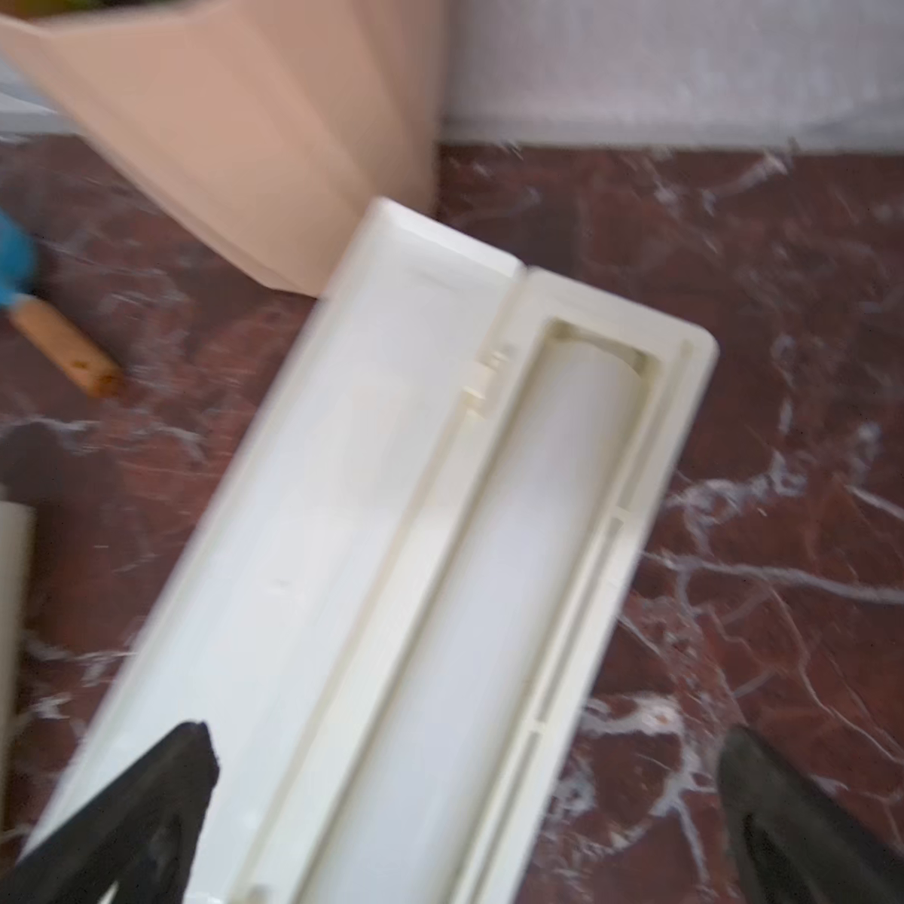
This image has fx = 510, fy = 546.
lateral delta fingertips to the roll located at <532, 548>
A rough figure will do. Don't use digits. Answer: right three centimetres
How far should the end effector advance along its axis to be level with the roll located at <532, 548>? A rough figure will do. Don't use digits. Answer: eleven centimetres
